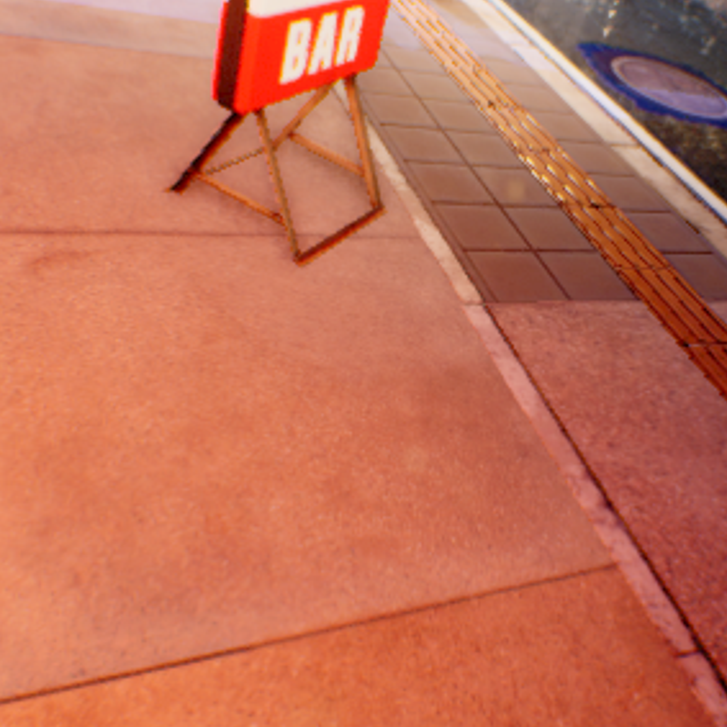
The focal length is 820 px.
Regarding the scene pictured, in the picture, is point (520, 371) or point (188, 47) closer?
point (520, 371)

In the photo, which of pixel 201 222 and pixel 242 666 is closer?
pixel 242 666

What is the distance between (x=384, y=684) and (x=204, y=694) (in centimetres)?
36

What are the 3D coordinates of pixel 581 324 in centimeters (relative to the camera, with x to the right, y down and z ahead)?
(82, -15, 297)

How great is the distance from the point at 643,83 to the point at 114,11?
12.9ft

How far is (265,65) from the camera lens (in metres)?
2.49

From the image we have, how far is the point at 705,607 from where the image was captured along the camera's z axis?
210cm

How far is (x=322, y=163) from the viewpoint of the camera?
136 inches

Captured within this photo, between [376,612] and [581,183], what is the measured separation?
266 centimetres

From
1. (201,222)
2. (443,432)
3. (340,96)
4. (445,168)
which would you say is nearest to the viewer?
(443,432)

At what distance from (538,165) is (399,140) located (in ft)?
2.33

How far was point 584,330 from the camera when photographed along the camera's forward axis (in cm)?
294

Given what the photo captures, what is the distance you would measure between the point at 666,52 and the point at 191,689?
697cm

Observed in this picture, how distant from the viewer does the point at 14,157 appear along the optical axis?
2.99 m

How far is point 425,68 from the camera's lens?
4592 millimetres

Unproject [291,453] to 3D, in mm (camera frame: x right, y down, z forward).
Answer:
(-173, 228, 2228)

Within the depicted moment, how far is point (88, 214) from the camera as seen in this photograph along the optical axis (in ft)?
9.30

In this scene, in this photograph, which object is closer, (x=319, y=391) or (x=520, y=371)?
(x=319, y=391)

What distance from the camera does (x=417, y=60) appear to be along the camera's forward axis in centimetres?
466

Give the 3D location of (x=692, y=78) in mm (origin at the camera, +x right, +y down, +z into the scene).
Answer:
(2807, -2433, 6524)

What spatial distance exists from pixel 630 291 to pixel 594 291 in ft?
0.59

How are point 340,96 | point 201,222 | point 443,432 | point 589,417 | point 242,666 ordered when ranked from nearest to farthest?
point 242,666
point 443,432
point 589,417
point 201,222
point 340,96

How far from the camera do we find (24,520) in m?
1.94
